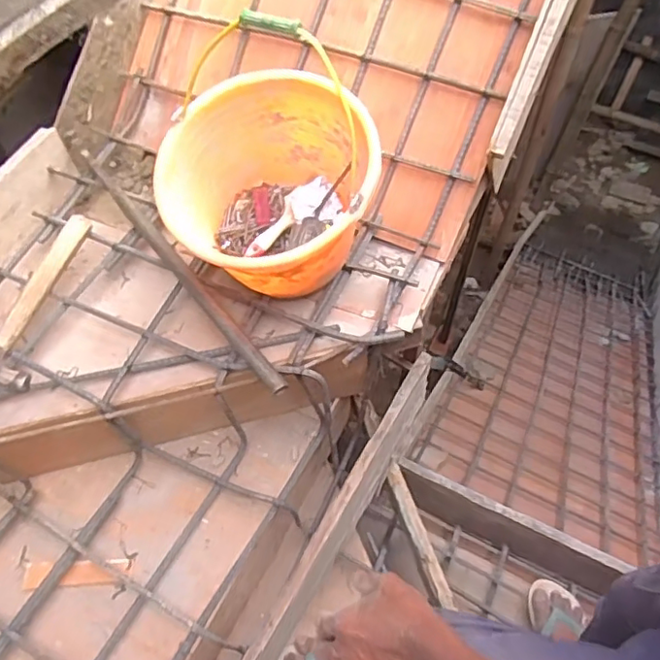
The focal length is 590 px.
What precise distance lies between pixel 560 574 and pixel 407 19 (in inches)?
45.59

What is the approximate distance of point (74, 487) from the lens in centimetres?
104.2

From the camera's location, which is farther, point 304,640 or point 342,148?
point 304,640

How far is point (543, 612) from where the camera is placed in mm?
1171

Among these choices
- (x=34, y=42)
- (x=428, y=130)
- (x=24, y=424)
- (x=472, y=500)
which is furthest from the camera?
(x=472, y=500)

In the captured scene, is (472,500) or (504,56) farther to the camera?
(472,500)

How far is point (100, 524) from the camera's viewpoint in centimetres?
97.1

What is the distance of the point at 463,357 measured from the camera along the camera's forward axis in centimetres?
219.5

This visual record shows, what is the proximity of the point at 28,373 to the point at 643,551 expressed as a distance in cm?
152.6

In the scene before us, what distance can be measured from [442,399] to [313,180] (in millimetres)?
1138

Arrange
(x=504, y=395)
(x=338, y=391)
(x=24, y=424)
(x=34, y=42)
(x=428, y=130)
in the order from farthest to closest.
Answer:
(x=504, y=395) → (x=338, y=391) → (x=428, y=130) → (x=24, y=424) → (x=34, y=42)

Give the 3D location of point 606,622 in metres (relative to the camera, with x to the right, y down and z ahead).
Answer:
(0.351, 0.373, 0.733)

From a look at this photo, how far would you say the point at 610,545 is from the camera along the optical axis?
1527 millimetres

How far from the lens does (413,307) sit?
37.50 inches

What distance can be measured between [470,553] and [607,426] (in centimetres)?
98.3

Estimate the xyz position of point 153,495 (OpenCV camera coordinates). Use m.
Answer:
(-0.305, 0.288, 1.015)

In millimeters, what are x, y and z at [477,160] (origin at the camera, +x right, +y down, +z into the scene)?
(245, -281, 993)

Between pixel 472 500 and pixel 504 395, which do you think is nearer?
pixel 472 500

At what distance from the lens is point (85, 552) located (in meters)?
0.93

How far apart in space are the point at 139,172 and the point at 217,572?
0.74 m

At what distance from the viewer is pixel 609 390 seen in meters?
2.24

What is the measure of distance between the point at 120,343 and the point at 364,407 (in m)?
0.48

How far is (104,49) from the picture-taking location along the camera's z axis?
3.566 feet
